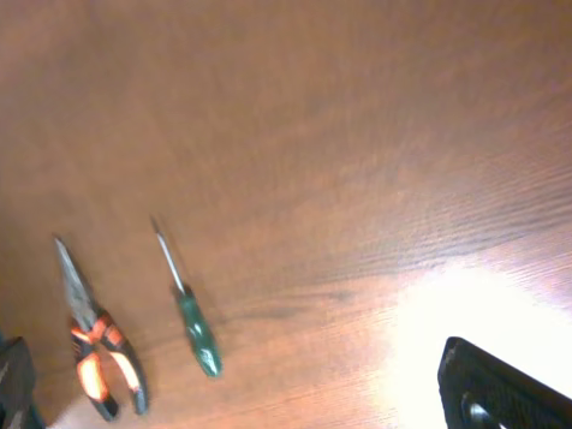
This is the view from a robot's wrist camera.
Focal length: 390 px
The orange-black pliers lies ahead of the gripper tips, along the gripper axis, by 19.7 centimeters.
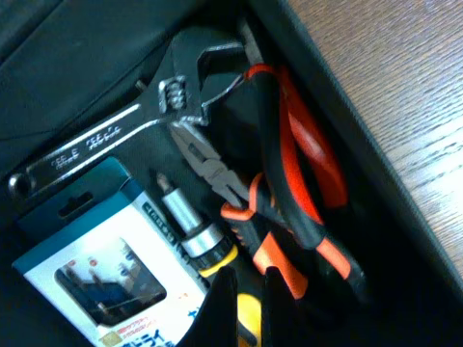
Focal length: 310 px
The silver adjustable wrench lies ahead of the gripper tips, along the gripper axis, by 8.4 centimeters.
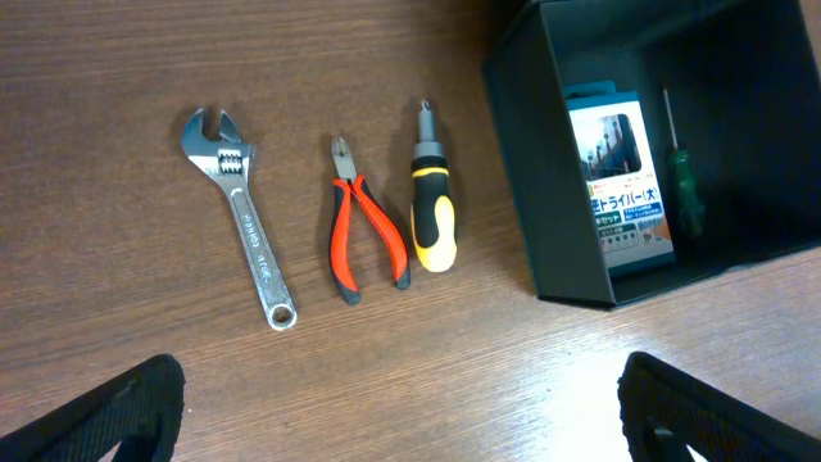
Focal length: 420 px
The yellow screwdriver lies ahead of the gripper tips, along the gripper axis, by 17.7 centimeters.
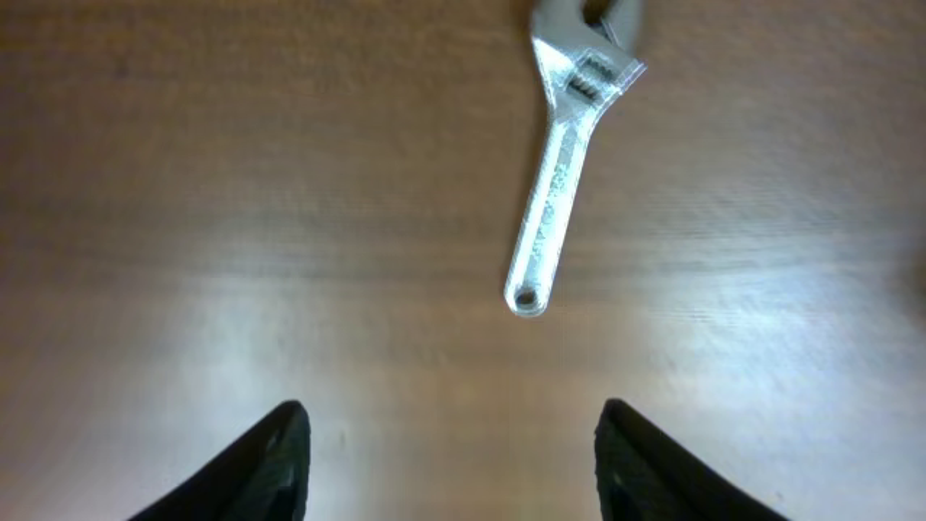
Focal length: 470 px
The silver adjustable wrench lies ahead of the gripper tips, along the gripper axis, by 11.4 centimeters.
